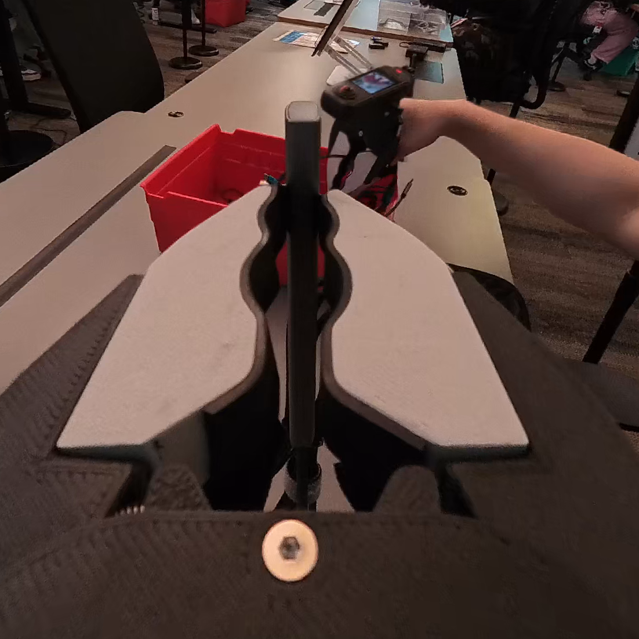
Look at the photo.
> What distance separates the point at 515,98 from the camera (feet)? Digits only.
6.4
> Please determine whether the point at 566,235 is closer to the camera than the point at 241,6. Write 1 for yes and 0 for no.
1
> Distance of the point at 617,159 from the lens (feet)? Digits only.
1.7
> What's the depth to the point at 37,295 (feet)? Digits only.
1.7
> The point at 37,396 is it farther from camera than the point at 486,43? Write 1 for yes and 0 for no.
0
